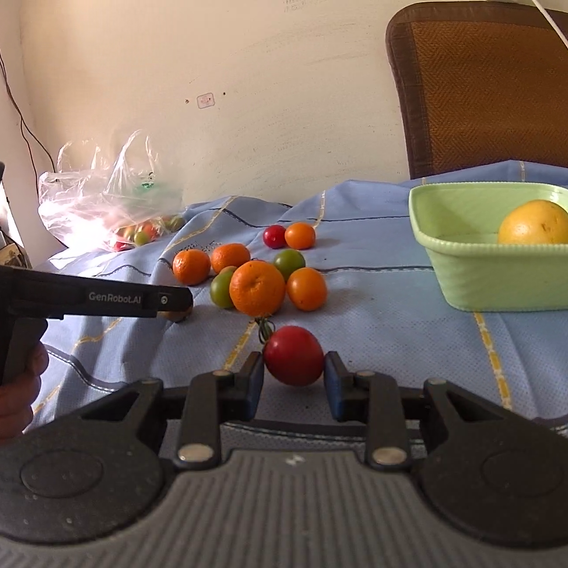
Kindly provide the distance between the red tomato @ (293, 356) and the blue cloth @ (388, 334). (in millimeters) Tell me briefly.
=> 81 mm or so.
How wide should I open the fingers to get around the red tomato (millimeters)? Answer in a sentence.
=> I'd put it at 28 mm.
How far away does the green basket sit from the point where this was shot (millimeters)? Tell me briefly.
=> Around 157 mm.
